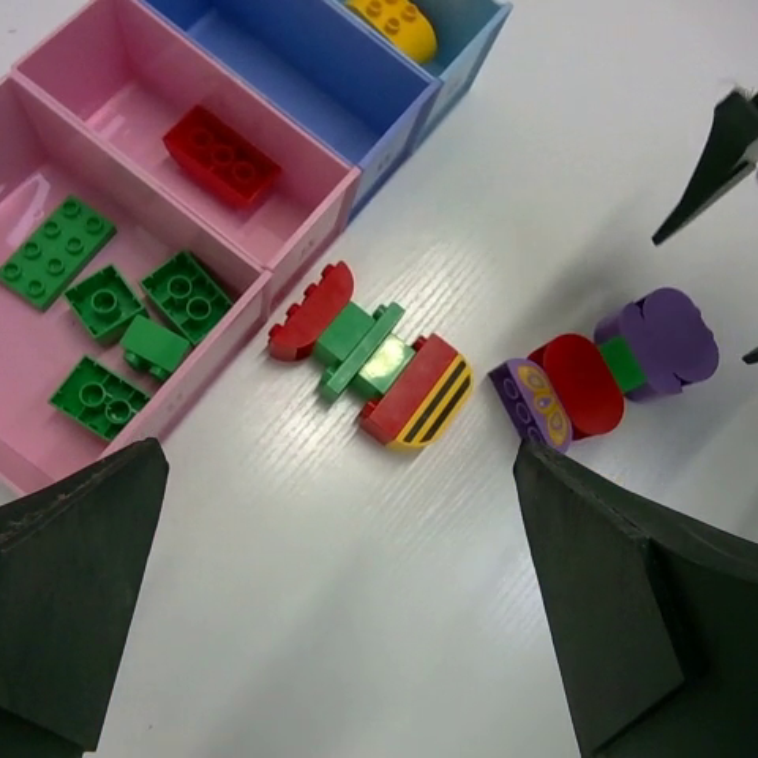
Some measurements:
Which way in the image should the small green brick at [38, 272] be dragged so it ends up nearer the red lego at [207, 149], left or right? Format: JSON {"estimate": "right"}
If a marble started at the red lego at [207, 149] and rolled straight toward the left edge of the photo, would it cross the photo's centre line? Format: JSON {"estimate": "no"}
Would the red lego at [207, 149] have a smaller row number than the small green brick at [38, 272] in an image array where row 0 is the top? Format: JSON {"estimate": "yes"}
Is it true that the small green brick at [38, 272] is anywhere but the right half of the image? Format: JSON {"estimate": "yes"}
